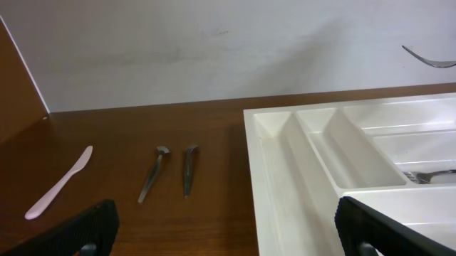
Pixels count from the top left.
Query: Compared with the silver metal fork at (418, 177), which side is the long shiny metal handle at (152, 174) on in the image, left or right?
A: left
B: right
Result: A
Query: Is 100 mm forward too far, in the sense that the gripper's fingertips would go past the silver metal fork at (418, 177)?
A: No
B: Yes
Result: A
